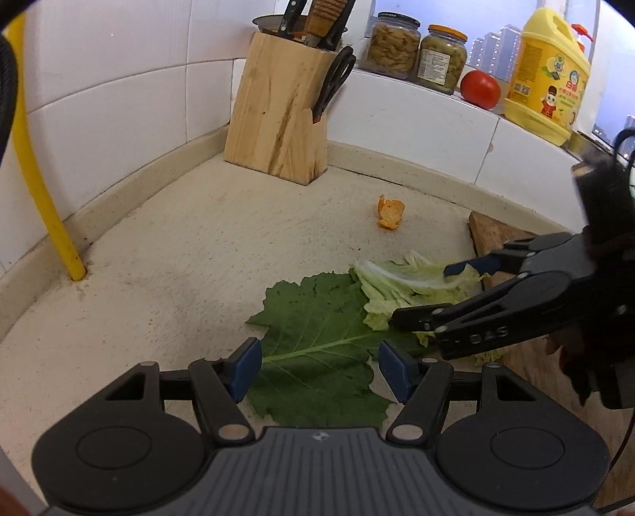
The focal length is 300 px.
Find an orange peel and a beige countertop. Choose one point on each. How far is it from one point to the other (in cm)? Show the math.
Orange peel: pixel (391, 213), depth: about 35.9 cm
Beige countertop: pixel (178, 258), depth: about 26.8 cm
Offset in the image plane: about 23.6 cm
Depth offset = 35.9 - 26.8 = 9.1 cm
Distance = sqrt(offset in the image plane^2 + depth offset^2) = sqrt(23.6^2 + 9.1^2) = 25.3 cm
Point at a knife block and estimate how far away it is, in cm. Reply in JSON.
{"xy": [277, 115], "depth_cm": 35.6}
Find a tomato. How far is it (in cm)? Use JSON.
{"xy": [479, 89], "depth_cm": 34.8}
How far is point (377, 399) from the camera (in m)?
0.20
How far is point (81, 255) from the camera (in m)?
0.25
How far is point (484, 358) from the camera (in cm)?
21.7
